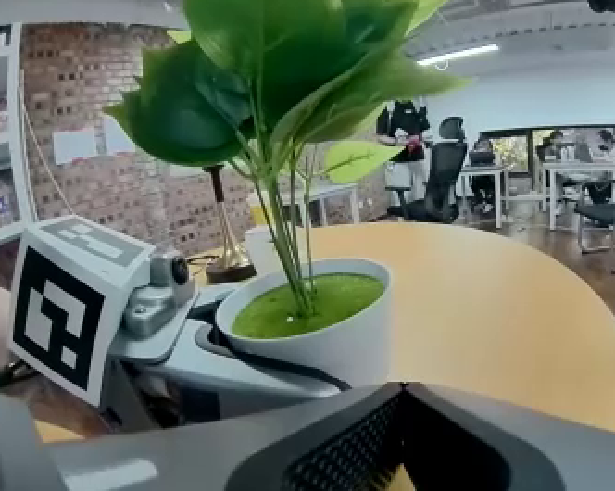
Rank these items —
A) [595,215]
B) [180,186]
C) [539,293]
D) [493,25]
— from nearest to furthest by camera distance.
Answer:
[539,293]
[595,215]
[180,186]
[493,25]

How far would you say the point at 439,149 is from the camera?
188.7cm

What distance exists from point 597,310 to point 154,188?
2609 mm

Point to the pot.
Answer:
[317, 323]

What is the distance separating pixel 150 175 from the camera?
223.4 cm

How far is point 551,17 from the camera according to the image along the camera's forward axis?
2.436 m

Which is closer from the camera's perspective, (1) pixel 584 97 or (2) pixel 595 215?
(2) pixel 595 215

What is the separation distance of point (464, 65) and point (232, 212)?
4494 mm

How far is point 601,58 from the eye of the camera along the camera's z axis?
2358mm

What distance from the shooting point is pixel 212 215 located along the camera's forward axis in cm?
260.3

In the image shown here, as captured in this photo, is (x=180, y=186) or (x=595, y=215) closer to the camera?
(x=595, y=215)

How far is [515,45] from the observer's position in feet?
10.611

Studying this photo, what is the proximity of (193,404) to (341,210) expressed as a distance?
12.097ft

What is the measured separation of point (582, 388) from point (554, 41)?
5.508m

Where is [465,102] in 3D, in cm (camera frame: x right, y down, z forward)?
(265.3, -263.0, 424.0)

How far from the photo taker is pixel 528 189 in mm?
4211

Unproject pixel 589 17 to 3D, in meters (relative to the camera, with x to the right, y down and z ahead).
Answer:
(3.646, -3.458, 2.077)

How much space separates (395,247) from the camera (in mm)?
555
